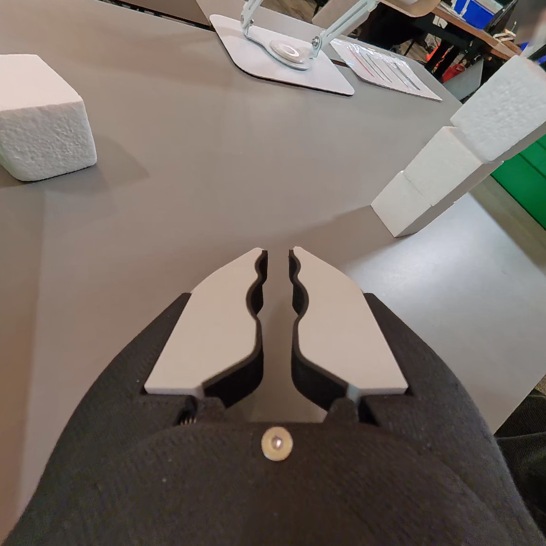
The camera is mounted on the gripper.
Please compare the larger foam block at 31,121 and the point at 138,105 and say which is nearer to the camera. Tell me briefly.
Going with the larger foam block at 31,121.
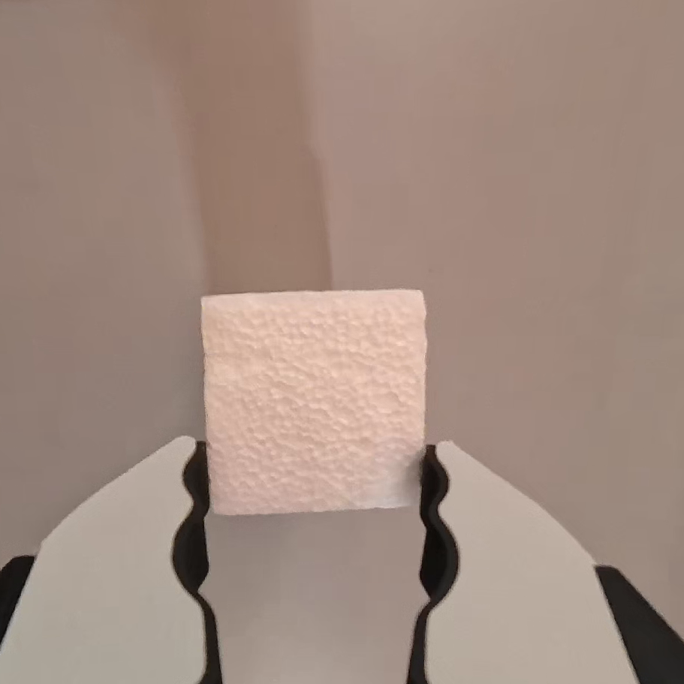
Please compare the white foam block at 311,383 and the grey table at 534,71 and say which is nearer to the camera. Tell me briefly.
Going with the white foam block.
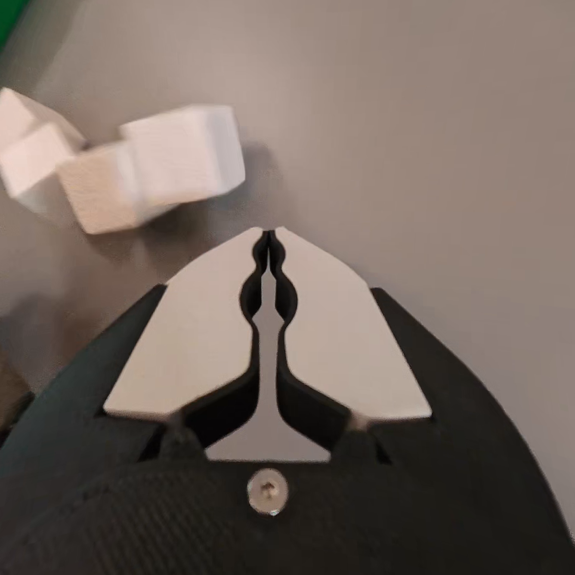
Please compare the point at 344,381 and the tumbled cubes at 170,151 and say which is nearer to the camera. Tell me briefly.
Going with the point at 344,381.
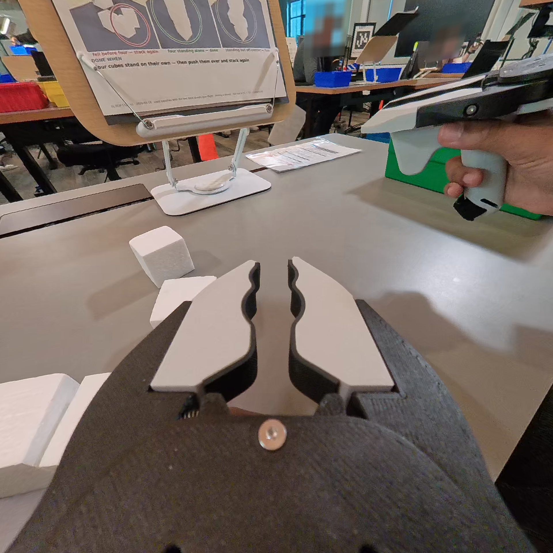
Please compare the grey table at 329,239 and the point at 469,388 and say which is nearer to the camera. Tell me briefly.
Going with the point at 469,388.
